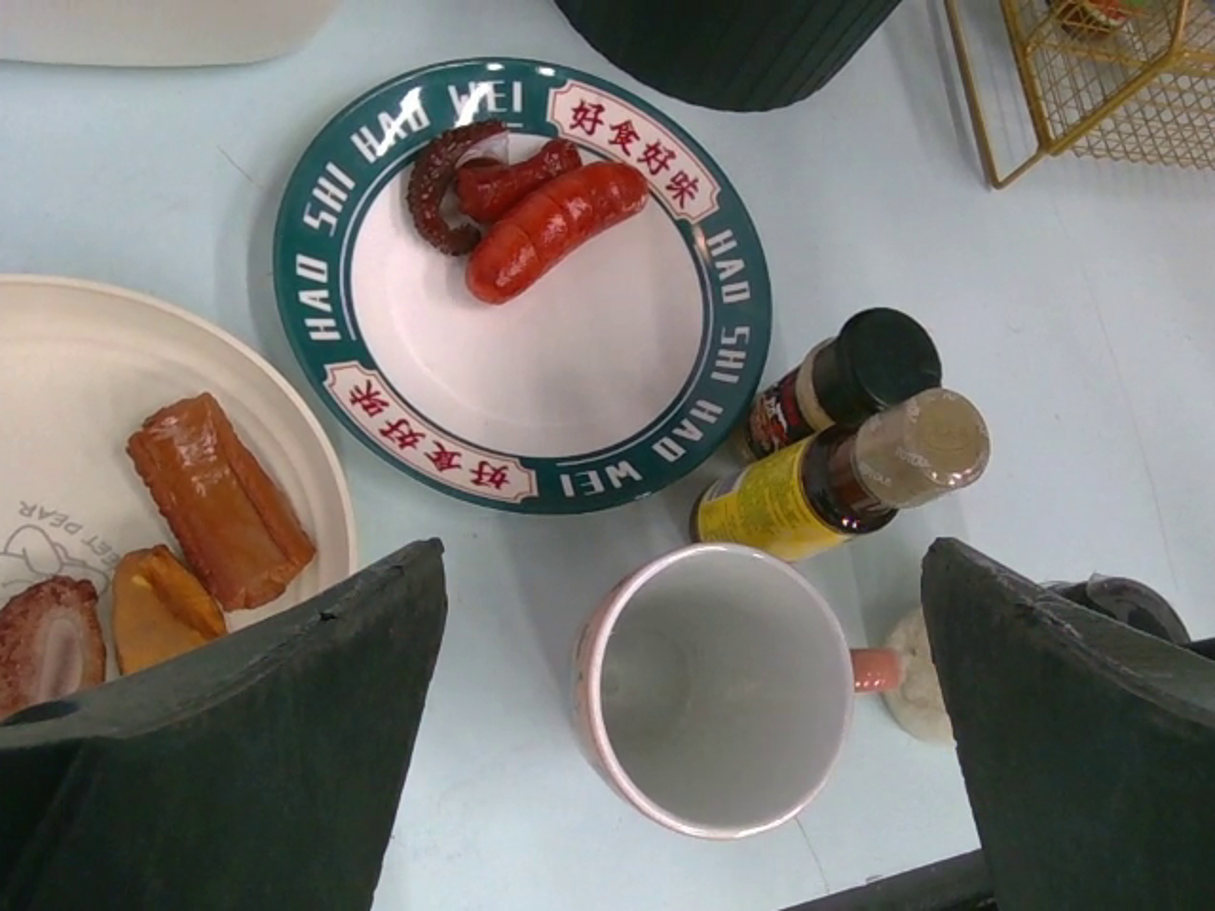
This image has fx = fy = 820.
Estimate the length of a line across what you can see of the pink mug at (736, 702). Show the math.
Actual span ≈ 8.4 cm
Edge pixels: (605, 596), (828, 776)
Span in the image = √((828 - 605)² + (776 - 596)²) = 287 px
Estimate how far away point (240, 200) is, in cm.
32.0
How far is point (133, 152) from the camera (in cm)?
31.1
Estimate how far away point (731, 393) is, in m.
0.350
